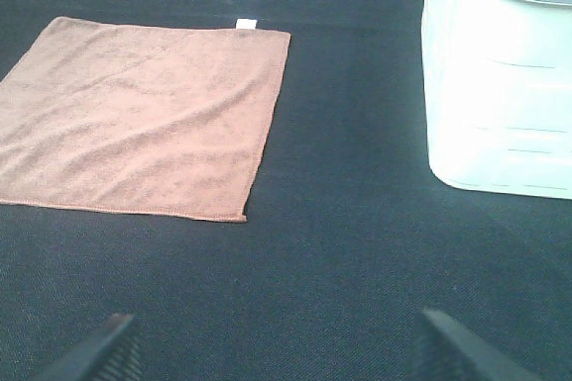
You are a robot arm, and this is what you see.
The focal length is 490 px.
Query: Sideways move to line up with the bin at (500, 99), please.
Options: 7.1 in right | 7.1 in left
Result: 7.1 in right
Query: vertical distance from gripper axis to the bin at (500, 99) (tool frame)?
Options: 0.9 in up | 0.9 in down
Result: 0.9 in up
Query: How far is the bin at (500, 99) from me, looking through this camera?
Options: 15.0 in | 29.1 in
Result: 15.0 in
